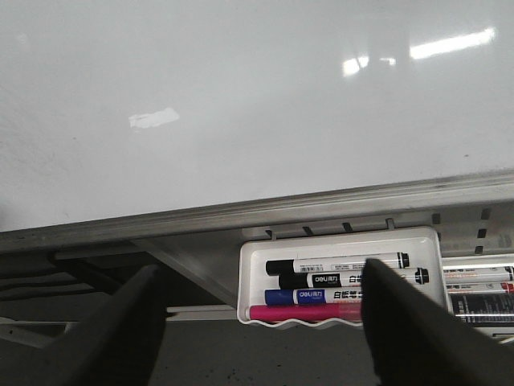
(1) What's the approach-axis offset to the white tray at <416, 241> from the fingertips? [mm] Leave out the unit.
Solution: 236
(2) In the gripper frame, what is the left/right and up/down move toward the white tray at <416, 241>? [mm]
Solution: right by 153, then down by 114
